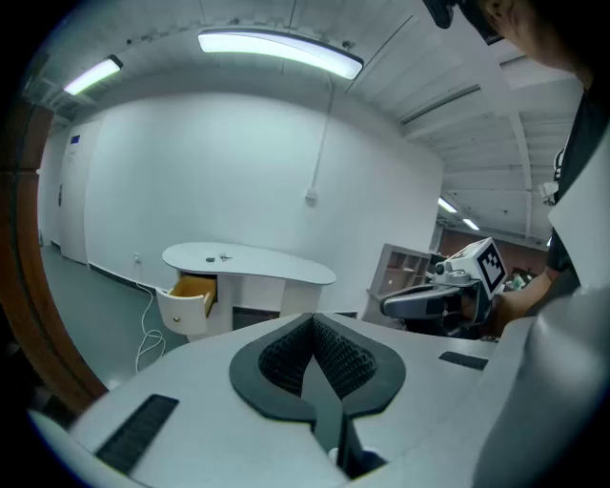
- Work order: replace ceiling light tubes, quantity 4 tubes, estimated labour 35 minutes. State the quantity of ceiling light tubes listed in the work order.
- The work order lists 4 tubes.
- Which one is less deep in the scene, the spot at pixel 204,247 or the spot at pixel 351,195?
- the spot at pixel 204,247
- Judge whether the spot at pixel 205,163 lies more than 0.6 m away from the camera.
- yes
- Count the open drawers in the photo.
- There is one open drawer.
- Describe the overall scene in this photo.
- A wide-angle view shows a room with pale walls, strip lights on the ceiling and a white desk with rounded edges against the wall. Dark gripper jaws are in the foreground, and a person on the right is partly in view beside a handheld device with a black-and-white marker on it.
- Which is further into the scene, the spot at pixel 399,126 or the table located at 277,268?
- the spot at pixel 399,126
